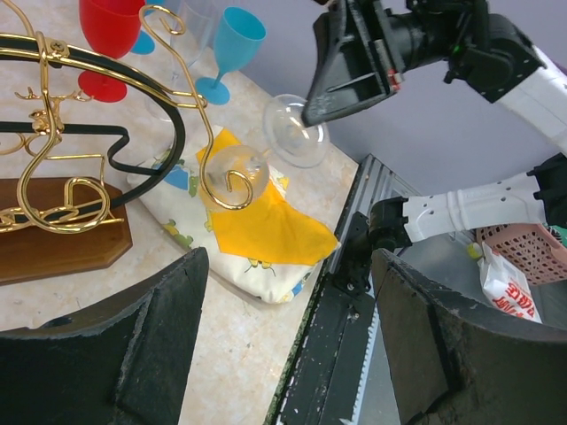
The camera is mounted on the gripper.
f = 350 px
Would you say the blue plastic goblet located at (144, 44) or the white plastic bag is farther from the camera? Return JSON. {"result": "white plastic bag"}
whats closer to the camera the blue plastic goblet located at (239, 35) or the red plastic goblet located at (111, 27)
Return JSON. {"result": "red plastic goblet"}
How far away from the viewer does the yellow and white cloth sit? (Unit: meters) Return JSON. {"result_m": 0.561}
